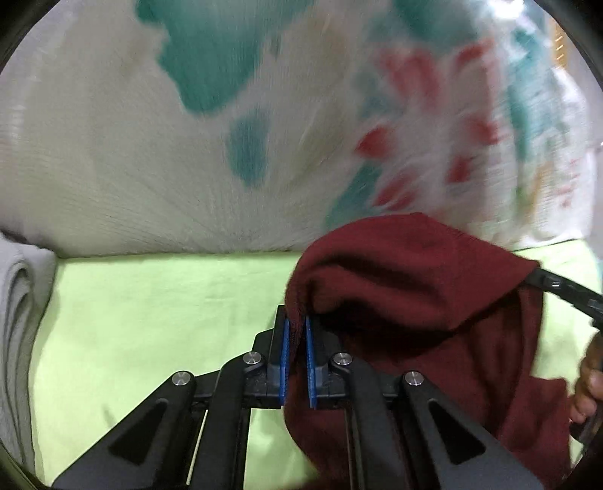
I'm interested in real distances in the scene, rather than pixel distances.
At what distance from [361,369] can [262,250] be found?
0.156 m

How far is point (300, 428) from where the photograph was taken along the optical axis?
106 millimetres

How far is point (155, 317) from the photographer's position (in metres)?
0.159

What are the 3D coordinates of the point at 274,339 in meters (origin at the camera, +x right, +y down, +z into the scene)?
(-0.009, 0.033, 0.086)

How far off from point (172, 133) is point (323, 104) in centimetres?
10.3

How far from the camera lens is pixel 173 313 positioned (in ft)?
0.537

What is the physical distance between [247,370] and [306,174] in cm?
13.6

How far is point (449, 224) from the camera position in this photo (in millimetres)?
201

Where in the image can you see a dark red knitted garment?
[415, 271]

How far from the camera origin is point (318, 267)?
11.0cm

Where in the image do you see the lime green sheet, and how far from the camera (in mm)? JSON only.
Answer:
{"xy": [151, 302], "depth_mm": 165}

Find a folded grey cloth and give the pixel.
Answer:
(19, 302)

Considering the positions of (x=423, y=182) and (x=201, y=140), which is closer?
(x=201, y=140)

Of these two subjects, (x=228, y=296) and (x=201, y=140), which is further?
(x=228, y=296)

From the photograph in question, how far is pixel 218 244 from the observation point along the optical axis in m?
0.202

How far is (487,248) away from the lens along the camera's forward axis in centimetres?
14.4

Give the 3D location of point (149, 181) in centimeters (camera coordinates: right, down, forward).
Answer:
(-11.7, -5.8, 15.0)

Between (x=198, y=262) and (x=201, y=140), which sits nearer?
(x=201, y=140)

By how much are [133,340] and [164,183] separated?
0.424ft

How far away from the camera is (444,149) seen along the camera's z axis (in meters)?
0.143
